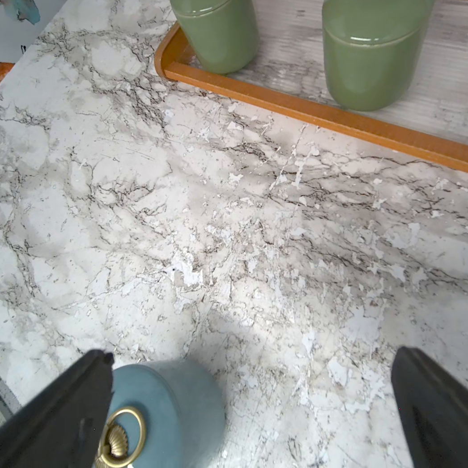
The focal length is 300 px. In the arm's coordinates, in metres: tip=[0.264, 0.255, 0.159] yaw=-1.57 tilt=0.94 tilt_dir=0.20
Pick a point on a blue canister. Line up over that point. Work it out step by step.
Blue canister: pixel (163, 429)
Where the gripper would land: (305, 361)
Error right in the image ≈ -0.070 m
Error up in the image ≈ -0.030 m
Image right, in the arm's axes = (cos(yaw), sin(yaw)) = (cos(-1.57), sin(-1.57)) = (0.001, -1.000)
Image up, in the arm's axes = (-sin(yaw), cos(yaw)) = (1.000, 0.001)
Move = error right × image right + error up × image up = -0.070 × (0.001, -1.000) + (-0.030) × (1.000, 0.001) = (-0.030, 0.070) m
New position = tip + move = (0.264, 0.255) + (-0.030, 0.070) = (0.234, 0.325) m
Length of the move = √((-0.030)² + 0.070²) = 0.076 m
Lined up already (within 0.02 m)? 0.076 ≥ 0.02, so no
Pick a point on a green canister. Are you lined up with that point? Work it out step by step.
Green canister: pixel (378, 4)
Where the gripper would land: (305, 361)
Error right in the image ≈ 0.073 m
Error up in the image ≈ 0.200 m
Image right, in the arm's axes = (cos(yaw), sin(yaw)) = (cos(-1.57), sin(-1.57)) = (0.001, -1.000)
Image up, in the arm's axes = (-sin(yaw), cos(yaw)) = (1.000, 0.001)
Move = error right × image right + error up × image up = 0.073 × (0.001, -1.000) + 0.200 × (1.000, 0.001) = (0.200, -0.073) m
New position = tip + move = (0.264, 0.255) + (0.200, -0.073) = (0.464, 0.182) m
Length of the move = √(0.200² + (-0.073)²) = 0.213 m
Lined up (within 0.02 m)? 0.213 ≥ 0.02, so no
